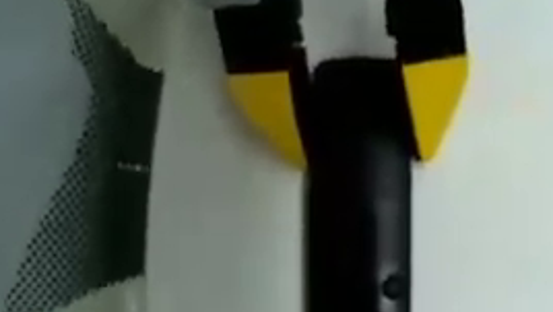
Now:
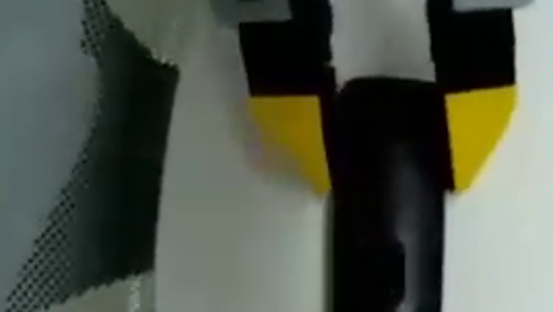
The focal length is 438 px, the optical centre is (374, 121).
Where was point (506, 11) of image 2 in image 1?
out of view
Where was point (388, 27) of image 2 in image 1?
[358, 11]
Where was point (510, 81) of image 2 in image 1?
[461, 51]
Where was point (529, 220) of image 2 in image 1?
[497, 187]
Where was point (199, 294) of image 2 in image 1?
[186, 272]
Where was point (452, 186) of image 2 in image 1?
[417, 156]
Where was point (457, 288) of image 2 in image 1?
[430, 255]
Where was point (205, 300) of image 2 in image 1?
[192, 277]
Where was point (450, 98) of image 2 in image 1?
[408, 68]
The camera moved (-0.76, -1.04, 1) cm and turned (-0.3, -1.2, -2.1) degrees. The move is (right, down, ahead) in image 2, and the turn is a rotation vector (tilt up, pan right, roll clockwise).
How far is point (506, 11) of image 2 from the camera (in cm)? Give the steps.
In image 1: out of view, so can't triangulate
Estimated depth ≈ 10.9 cm
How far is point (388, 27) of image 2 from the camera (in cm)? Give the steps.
In image 1: (358, 11)
Lens distortion: small
Corrected for the turn = (358, 11) rotated by (0.3, 1.2, 2.1) degrees = (371, 8)
Disparity in y = 8 − 27 = -19 px
Pixels from centre = 8 − 121 = -113 px
Depth = (focal length × move down − pixels from centre × move ahead) ÷ disparity = (438 × (-1.04) − (-113) × 1) ÷ (-19) = (-455.52 − (-113)) ÷ (-19) = -342.52 ÷ (-19) = 18.0 cm
